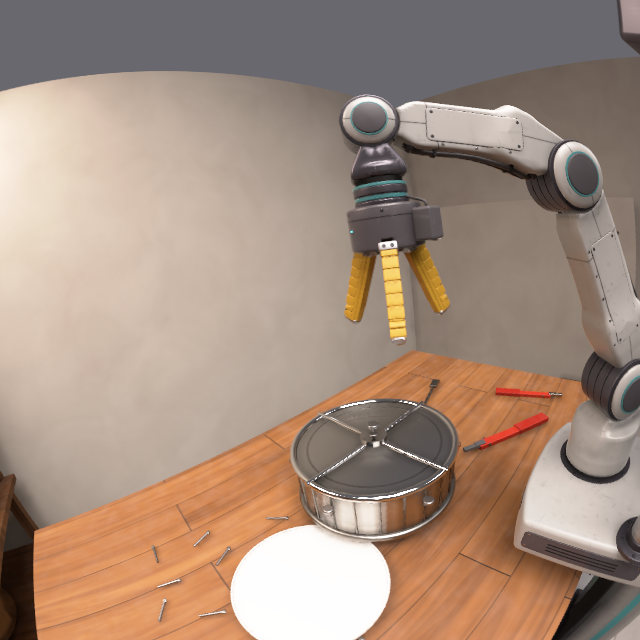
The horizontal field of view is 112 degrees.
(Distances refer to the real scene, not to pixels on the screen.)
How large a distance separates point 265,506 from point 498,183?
8.273 feet

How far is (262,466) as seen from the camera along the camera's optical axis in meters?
0.872

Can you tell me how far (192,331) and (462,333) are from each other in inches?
80.72

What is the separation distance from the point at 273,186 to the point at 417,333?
182.7 centimetres

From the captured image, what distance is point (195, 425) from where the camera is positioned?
1.665 metres

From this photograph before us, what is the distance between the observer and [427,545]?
525 mm

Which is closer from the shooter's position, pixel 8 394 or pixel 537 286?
pixel 8 394

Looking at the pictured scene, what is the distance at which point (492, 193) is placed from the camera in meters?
2.145

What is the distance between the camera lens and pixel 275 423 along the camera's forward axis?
6.609 ft

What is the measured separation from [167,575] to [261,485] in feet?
1.171

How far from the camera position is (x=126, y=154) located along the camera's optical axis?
1.265m

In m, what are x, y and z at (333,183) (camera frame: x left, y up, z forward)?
(-0.093, 0.941, 2.116)

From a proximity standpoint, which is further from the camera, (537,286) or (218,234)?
(537,286)

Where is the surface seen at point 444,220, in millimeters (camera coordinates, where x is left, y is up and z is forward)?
(-977, 780, 2352)

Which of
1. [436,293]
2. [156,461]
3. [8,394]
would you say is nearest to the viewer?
[436,293]

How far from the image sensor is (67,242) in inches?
45.46

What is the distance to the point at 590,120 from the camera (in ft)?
4.440

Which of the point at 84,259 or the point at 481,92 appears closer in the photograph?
the point at 84,259

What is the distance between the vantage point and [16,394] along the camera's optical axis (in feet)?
3.378

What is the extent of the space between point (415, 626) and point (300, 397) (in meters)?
1.793

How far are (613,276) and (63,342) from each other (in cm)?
182.1

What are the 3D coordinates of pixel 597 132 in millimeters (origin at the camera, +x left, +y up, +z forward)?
(-1850, 1250, 1351)

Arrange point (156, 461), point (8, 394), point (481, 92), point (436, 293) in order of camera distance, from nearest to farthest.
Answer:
point (436, 293), point (8, 394), point (156, 461), point (481, 92)
